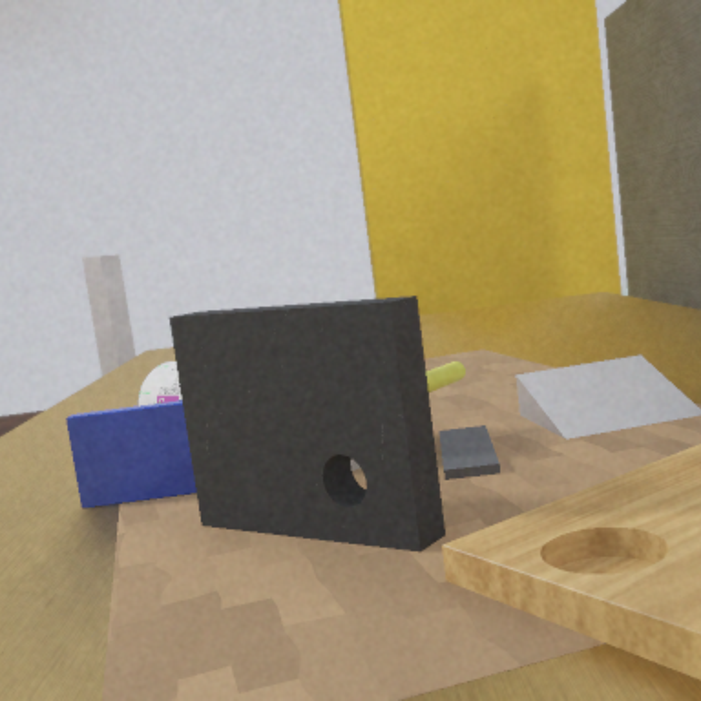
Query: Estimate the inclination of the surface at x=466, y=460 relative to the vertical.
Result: 88°.
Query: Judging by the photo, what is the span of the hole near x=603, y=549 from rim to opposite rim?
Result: 48mm.
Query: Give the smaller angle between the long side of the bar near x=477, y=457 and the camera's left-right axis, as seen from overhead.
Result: 86°.
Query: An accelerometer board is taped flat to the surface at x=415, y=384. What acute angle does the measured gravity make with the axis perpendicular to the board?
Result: 90°.
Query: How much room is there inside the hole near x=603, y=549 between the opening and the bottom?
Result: 13mm.
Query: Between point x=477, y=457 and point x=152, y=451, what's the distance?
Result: 199mm.
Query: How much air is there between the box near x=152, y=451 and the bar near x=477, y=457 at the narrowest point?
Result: 144mm.
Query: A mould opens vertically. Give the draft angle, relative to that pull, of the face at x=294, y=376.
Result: 0°.
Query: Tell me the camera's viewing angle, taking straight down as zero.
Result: 83°.
